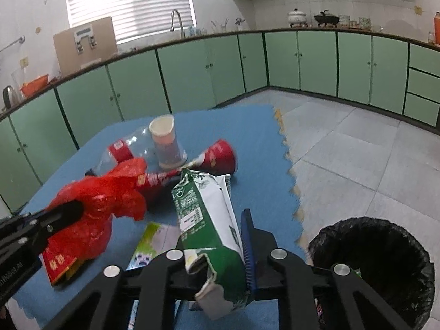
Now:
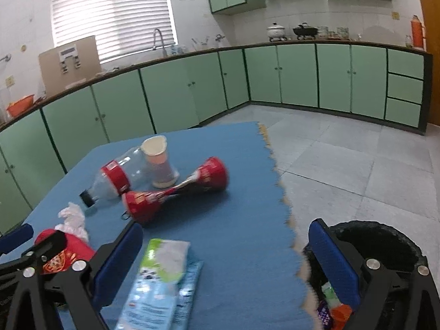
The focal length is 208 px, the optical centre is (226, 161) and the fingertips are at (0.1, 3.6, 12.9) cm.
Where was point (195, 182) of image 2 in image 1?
[200, 166]
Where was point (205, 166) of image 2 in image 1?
[212, 149]
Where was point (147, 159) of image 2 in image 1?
[154, 139]
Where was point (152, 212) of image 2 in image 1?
[153, 194]
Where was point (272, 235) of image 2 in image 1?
[275, 227]
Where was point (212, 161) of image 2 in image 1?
[220, 144]
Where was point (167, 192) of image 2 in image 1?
[169, 174]
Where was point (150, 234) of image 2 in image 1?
[151, 217]
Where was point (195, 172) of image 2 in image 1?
[201, 155]
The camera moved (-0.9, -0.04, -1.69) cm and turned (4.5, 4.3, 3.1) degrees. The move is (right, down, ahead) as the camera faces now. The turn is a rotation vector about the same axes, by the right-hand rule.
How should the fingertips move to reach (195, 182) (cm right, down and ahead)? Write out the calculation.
Match in image 1: (200, 166)
Lens distortion: small
Without the rotation = (200, 166) rotated by (-4.5, -4.3, -3.1) degrees = (185, 184)
Parallax in x = 185 - 195 = -10 px
Pixels from centre = 185 - 226 = -41 px
Depth = (focal length * move right - pixels from centre * move ahead) / parallax = (208 * (-0.9) - (-41) * (-1.69)) / (-10) = (-187.2 - 69.29) / (-10) = -256.49 / (-10) = 25.6 cm
Right of the camera = (x - centre x) * depth / focal length = (195 - 226) * 25.6 / 208 = -3.8 cm
Down from the camera = (y - centre y) * depth / focal length = (182 - 161) * 25.6 / 208 = 2.6 cm
From the fingertips = (right, down, depth) - fingertips = (-3.8, 2.6, 25.6) - (0.1, 3.6, 12.9) = (-3.9, -1.0, 12.7) cm
If I closed now, would that point be between the fingertips? no
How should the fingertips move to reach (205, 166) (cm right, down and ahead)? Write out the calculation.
Match in image 1: (212, 149)
Lens distortion: small
Without the rotation = (212, 149) rotated by (-4.5, -4.3, -3.1) degrees = (196, 167)
Parallax in x = 196 - 205 = -9 px, too small to triangulate
Depth by eye ≈ 27.3 cm
Right of the camera = (x - centre x) * depth / focal length = (205 - 226) * 27.3 / 208 = -2.8 cm
Down from the camera = (y - centre y) * depth / focal length = (166 - 161) * 27.3 / 208 = 0.7 cm
From the fingertips = (right, down, depth) - fingertips = (-2.8, 0.7, 27.3) - (0.1, 3.6, 12.9) = (-2.9, -2.9, 14.4) cm
If I closed now, would that point be between the fingertips? no
